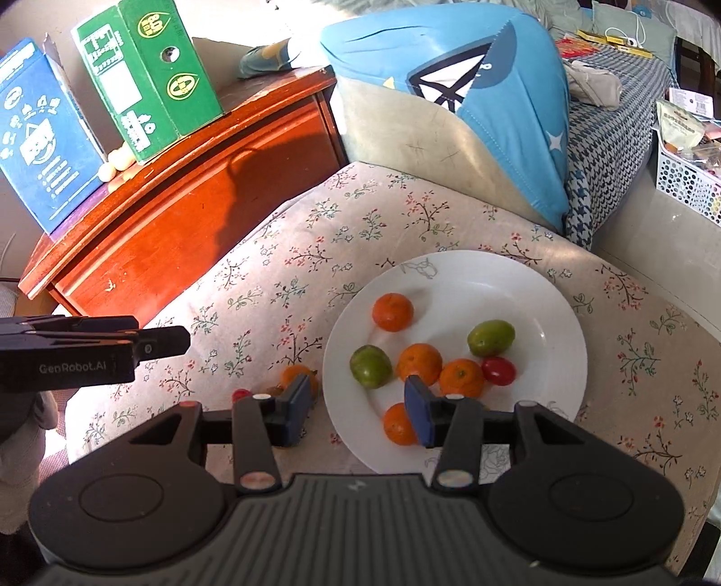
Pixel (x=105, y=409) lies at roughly 31 cm from the camera.
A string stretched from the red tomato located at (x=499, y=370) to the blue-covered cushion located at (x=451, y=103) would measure 25 cm.
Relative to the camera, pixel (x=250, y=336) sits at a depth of 32 cm.
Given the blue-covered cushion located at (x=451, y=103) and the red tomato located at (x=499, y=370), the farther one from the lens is the blue-covered cushion.
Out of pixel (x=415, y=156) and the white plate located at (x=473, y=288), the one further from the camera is pixel (x=415, y=156).
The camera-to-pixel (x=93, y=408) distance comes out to 32 cm.
